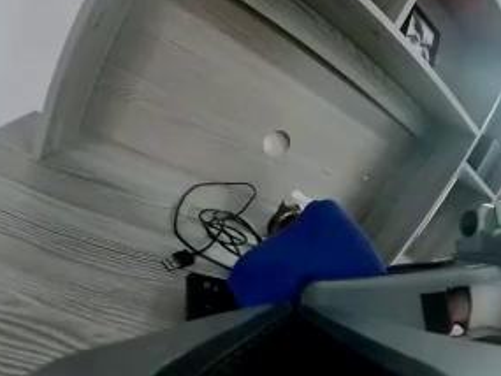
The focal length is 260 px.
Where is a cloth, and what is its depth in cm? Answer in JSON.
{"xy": [308, 252], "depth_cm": 15.5}
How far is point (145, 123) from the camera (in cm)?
37.6
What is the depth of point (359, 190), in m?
0.596
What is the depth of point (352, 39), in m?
0.406
